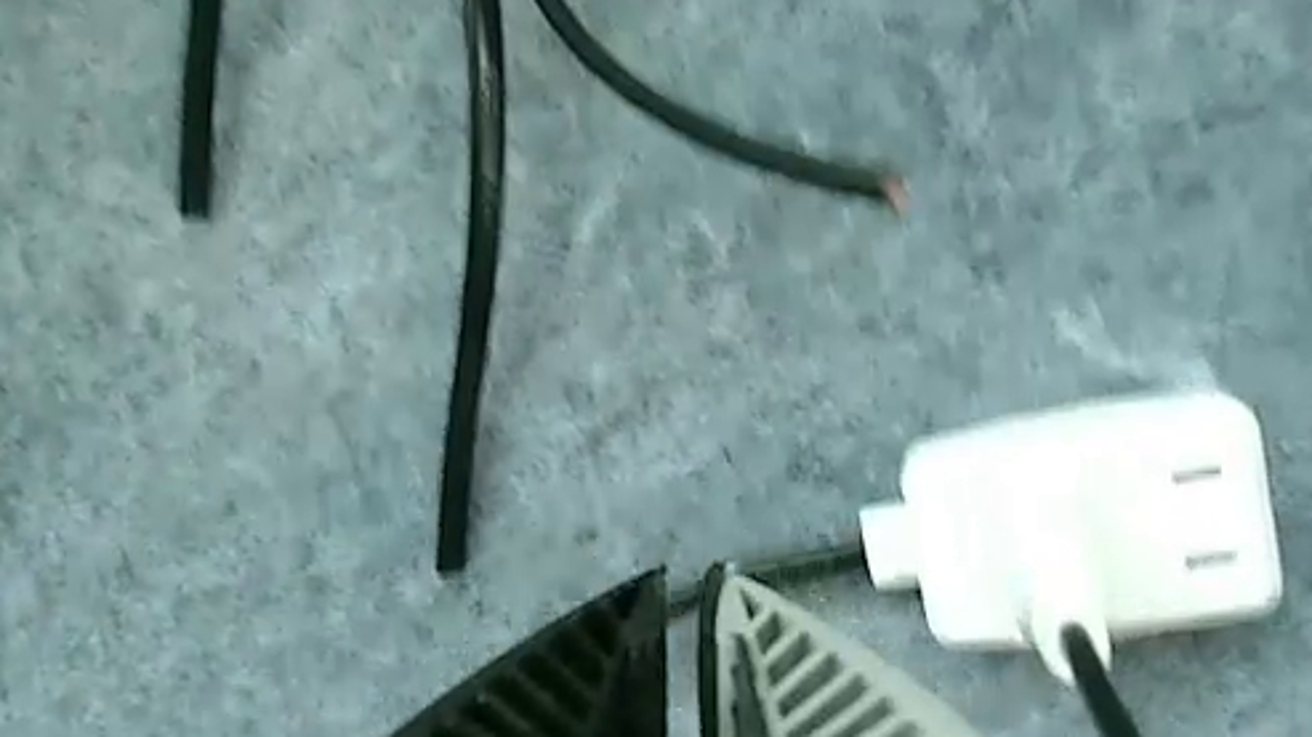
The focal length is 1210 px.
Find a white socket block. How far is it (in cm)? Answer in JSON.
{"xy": [1103, 525], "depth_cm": 16.3}
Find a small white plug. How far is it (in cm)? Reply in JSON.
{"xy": [890, 541], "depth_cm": 17.6}
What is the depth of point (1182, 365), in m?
0.18
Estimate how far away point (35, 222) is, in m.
0.19
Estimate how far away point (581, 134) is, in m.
0.18
